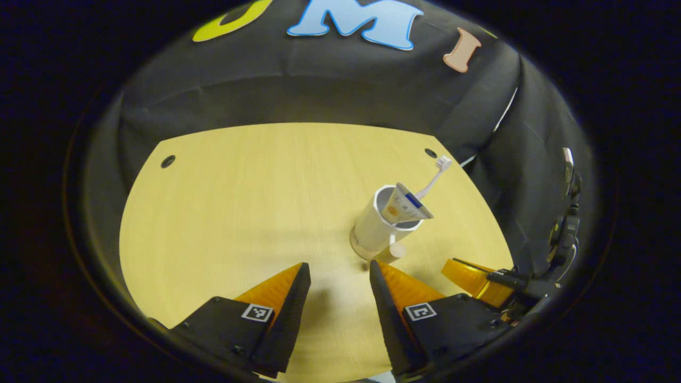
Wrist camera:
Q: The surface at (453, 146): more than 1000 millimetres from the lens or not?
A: Nope
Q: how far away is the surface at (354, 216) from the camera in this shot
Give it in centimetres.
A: Approx. 35.3 centimetres
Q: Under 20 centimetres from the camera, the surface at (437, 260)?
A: Nope
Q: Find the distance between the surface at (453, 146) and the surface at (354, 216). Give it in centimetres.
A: Approx. 74.1 centimetres
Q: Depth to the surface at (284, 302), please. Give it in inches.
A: Approx. 3.2 inches
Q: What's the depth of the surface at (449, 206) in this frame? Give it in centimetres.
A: Approx. 42.5 centimetres
